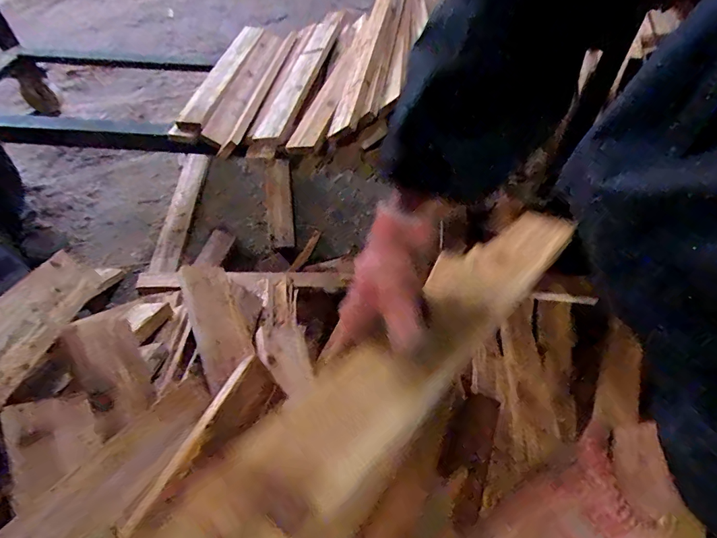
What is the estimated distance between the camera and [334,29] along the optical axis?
1.107 m

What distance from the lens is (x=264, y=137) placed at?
0.822 metres

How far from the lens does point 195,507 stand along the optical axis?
213 millimetres

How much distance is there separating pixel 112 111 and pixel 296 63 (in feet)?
2.157

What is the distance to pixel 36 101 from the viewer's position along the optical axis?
1.286 m

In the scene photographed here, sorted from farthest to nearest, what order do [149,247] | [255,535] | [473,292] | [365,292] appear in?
[149,247] > [473,292] > [365,292] > [255,535]

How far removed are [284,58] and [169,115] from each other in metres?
0.483

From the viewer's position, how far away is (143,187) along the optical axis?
109.5 cm

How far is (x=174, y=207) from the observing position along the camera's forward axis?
1015 mm

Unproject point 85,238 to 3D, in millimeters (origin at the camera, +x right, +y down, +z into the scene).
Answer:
(-630, -69, 965)

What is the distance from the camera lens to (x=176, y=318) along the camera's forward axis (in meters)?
0.584

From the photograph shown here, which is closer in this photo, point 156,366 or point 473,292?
point 473,292

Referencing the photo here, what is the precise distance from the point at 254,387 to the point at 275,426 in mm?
167

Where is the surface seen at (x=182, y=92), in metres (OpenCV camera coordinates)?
(-0.580, -0.580, 1.379)

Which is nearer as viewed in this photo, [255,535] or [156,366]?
[255,535]

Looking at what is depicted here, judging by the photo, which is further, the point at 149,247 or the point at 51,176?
the point at 51,176

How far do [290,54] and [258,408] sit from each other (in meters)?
0.951

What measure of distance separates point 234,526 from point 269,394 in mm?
230

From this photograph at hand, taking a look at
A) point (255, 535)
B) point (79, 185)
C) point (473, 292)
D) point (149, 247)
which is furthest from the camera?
point (79, 185)

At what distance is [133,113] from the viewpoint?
129.1cm

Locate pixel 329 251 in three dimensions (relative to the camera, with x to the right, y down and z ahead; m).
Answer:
(-0.069, -0.043, 1.003)

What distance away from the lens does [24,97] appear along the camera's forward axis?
1.239m

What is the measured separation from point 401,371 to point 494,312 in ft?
0.400
